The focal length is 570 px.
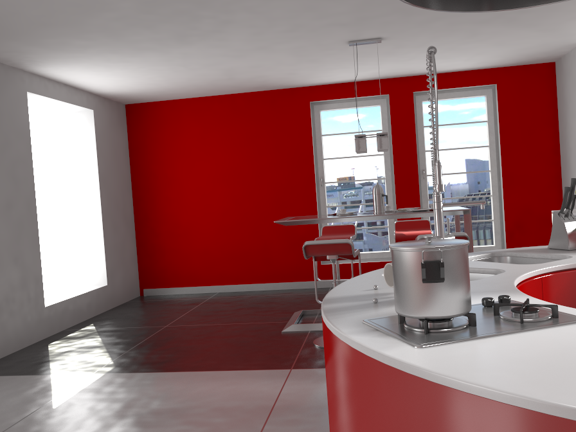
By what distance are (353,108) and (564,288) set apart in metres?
5.41

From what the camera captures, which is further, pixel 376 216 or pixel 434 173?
pixel 376 216

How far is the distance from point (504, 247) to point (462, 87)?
80.8 inches

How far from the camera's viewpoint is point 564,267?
220 cm

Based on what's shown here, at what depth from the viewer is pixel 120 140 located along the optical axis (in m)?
7.49

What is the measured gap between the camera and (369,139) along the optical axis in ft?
24.0

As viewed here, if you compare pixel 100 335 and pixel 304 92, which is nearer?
pixel 100 335

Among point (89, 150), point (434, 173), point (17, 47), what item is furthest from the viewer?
point (89, 150)

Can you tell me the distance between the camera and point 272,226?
745cm

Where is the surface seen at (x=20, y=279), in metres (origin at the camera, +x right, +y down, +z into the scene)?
(-2.45, 0.58, 5.25)

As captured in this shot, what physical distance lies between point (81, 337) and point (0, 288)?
0.92m

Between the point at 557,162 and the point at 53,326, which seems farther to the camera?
the point at 557,162

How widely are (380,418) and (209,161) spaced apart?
6.56 meters

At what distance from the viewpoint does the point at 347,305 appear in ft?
5.62

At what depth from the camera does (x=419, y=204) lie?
715 cm

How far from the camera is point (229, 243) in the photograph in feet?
24.8

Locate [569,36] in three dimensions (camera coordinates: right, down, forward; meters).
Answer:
(2.80, -1.78, 5.65)

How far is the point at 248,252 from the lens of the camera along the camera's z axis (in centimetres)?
752

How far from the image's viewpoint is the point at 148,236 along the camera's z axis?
7.72 metres

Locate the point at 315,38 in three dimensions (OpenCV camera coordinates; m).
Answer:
(0.25, -1.58, 5.06)

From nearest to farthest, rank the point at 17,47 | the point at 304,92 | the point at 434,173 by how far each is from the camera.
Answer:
1. the point at 434,173
2. the point at 17,47
3. the point at 304,92

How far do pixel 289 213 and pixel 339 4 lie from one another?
3.58 m

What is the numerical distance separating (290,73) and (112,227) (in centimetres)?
290
